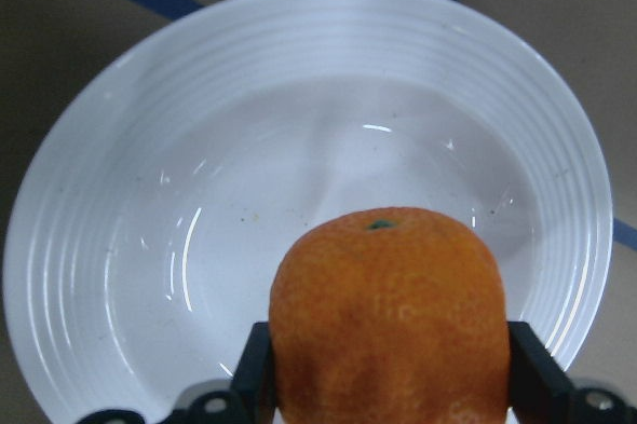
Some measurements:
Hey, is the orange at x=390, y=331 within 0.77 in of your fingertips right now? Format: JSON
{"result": false}
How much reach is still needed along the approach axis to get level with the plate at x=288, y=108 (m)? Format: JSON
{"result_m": 0.021}
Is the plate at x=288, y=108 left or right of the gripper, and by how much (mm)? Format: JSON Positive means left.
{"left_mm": 33}
